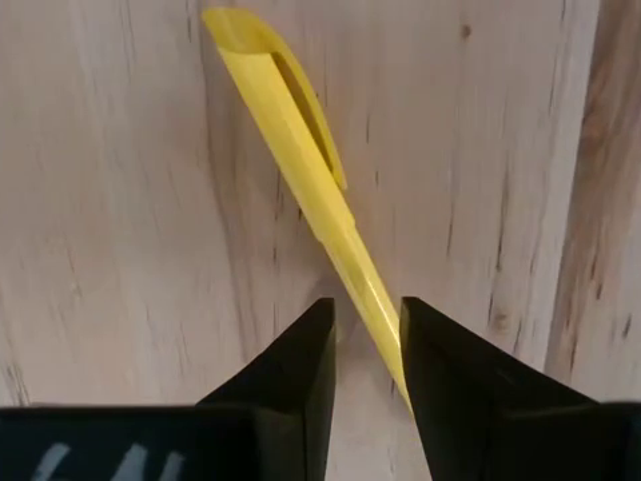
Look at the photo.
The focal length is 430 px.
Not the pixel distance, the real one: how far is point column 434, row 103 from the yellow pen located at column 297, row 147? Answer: 0.037 meters.
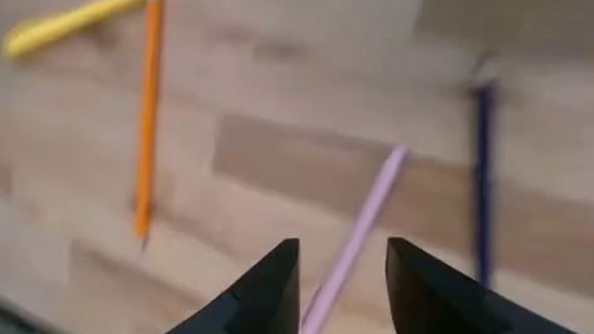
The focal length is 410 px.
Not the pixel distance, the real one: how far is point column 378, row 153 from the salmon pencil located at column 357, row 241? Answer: 0.050 meters.
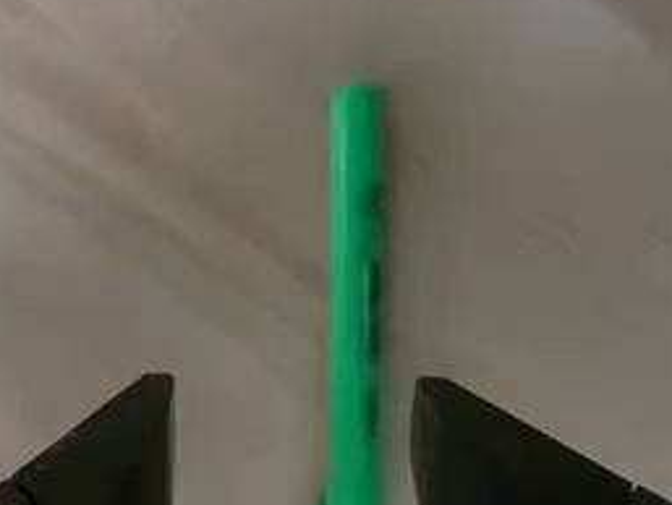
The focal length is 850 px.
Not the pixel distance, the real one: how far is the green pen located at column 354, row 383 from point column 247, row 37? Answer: 0.065 meters.
